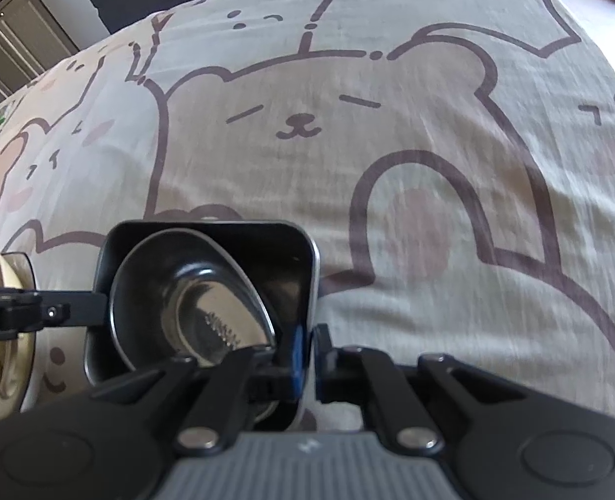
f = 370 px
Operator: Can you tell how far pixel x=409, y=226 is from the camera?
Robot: About 22.4 cm.
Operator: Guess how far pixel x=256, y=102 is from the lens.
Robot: About 31.0 cm.
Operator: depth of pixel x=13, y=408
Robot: About 19.3 cm.
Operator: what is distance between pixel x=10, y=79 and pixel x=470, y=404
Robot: About 321.6 cm.
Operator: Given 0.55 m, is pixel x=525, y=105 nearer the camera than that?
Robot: Yes.
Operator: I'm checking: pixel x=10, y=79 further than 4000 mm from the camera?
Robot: No.
